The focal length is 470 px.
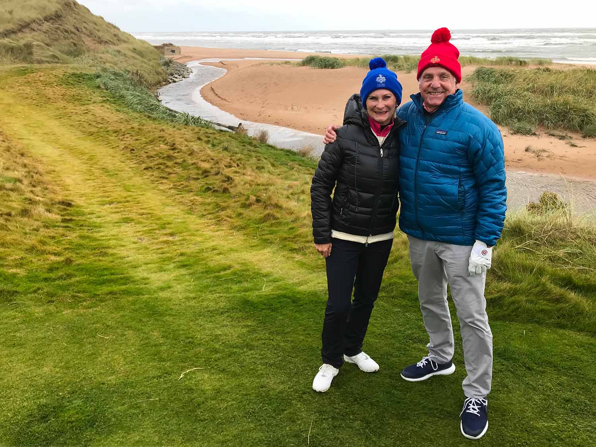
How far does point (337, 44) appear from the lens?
7269cm

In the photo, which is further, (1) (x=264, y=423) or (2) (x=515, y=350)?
(2) (x=515, y=350)

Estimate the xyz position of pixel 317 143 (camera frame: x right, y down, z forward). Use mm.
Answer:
(632, -2621, 15453)

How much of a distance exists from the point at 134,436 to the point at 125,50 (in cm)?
3666

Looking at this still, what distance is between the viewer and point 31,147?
9953 millimetres

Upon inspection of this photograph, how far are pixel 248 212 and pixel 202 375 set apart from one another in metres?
4.07

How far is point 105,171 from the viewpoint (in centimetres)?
889

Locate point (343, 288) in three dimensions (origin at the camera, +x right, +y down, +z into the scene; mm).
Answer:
(284, 403, 2912)

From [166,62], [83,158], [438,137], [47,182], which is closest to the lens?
[438,137]

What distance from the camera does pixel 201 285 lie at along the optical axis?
4668 millimetres

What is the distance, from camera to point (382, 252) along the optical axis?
9.67ft

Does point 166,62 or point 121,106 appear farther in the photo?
point 166,62

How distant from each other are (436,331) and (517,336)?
97cm

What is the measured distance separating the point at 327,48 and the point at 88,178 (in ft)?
209

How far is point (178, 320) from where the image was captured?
3.93 m

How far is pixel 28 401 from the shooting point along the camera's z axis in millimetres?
2863

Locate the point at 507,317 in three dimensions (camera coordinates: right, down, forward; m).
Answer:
(1.80, 0.81, 4.05)

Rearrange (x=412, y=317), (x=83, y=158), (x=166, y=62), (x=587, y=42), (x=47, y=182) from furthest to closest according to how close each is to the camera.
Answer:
(x=587, y=42), (x=166, y=62), (x=83, y=158), (x=47, y=182), (x=412, y=317)

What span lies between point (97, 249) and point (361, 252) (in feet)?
12.3

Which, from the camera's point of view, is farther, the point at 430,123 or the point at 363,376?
the point at 363,376

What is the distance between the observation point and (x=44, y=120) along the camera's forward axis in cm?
1266

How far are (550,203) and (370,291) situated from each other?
5.57m

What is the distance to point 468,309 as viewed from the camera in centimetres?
265
